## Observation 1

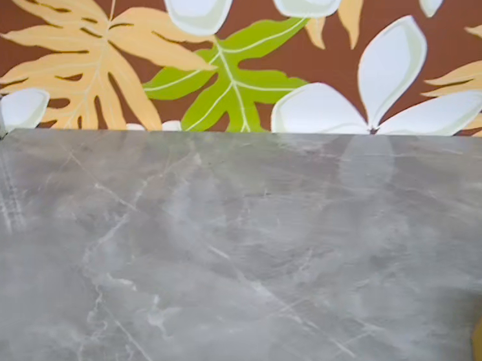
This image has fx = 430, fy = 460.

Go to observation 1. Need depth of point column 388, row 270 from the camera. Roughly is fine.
~13 inches
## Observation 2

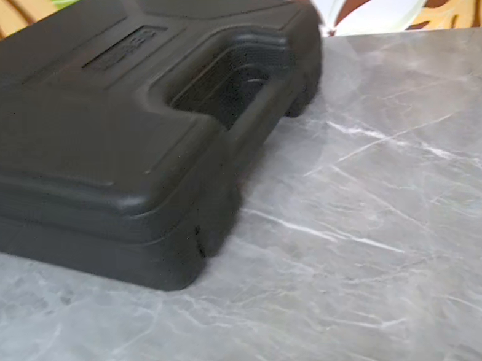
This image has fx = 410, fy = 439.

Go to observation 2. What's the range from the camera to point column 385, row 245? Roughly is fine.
~9 inches
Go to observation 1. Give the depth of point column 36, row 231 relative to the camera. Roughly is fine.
~13 inches
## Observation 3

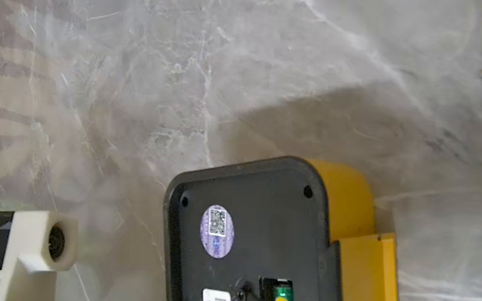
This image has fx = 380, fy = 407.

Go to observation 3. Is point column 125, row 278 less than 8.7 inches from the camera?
no
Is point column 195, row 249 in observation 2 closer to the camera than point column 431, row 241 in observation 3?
no
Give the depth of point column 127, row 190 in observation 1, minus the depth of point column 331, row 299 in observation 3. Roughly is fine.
11 inches
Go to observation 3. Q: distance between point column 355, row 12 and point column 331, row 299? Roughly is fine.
~5 inches
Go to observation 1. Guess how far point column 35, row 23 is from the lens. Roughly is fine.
~19 inches
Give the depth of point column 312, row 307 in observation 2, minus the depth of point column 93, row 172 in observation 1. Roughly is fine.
-8 inches
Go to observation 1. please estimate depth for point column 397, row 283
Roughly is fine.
~12 inches
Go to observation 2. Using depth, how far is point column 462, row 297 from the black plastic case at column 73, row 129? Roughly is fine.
~8 inches
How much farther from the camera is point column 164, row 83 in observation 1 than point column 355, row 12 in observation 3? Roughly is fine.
14 inches
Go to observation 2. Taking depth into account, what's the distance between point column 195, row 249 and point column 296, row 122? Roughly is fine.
~6 inches
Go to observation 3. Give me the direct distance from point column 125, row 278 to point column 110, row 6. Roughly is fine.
~8 inches
